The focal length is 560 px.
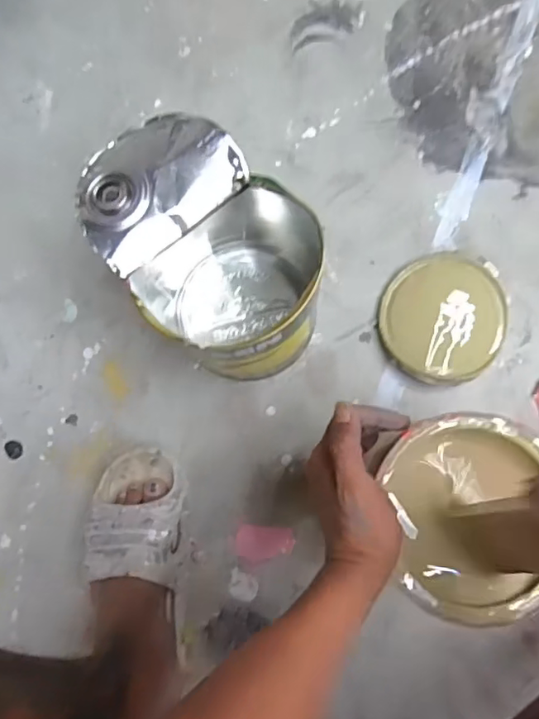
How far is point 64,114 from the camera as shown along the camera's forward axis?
0.721m

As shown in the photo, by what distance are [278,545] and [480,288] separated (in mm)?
380

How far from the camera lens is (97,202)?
1.602ft

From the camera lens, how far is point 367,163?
699 mm

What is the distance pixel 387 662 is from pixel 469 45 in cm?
75.2

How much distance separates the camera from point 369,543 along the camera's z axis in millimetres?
383

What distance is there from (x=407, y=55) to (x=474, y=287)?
0.318 m

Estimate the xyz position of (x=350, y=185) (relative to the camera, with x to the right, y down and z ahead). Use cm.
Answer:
(10.2, -21.8, 69.5)

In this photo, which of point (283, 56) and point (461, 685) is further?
point (283, 56)

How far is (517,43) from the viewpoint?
27.98 inches

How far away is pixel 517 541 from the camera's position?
0.350 metres

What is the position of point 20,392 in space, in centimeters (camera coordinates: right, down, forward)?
(-30.4, 4.0, 67.7)

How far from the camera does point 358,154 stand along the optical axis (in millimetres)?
702

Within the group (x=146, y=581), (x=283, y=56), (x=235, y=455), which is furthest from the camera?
(x=283, y=56)

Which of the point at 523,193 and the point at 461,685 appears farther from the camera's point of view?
the point at 523,193

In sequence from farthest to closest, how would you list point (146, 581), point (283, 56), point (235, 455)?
point (283, 56) > point (235, 455) > point (146, 581)

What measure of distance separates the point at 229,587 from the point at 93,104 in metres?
0.627

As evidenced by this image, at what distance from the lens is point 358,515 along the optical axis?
0.387m

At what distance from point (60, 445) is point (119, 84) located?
1.547ft

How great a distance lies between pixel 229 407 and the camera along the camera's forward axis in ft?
2.172

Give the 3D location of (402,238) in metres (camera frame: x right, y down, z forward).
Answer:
(0.163, -0.148, 0.681)

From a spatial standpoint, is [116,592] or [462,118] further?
[462,118]
